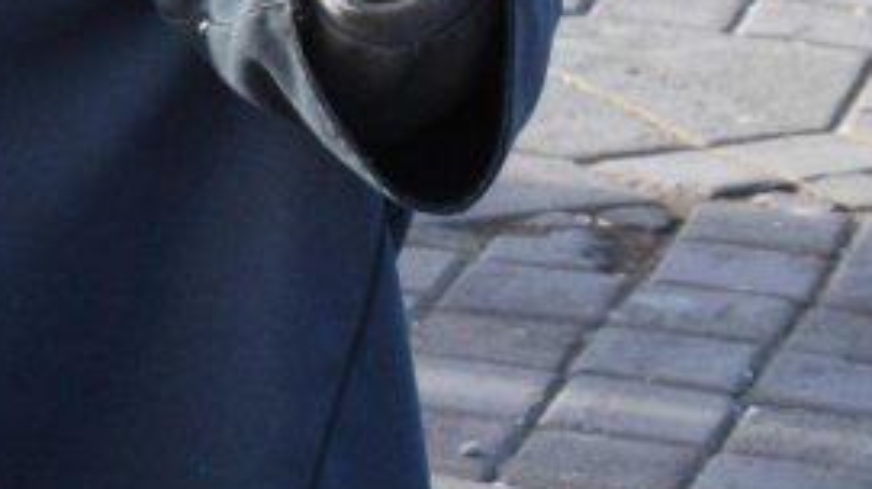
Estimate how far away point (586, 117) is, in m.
4.121
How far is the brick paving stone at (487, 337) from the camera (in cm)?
363.5
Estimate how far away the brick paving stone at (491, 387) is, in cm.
352.7
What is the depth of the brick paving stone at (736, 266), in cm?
381.6
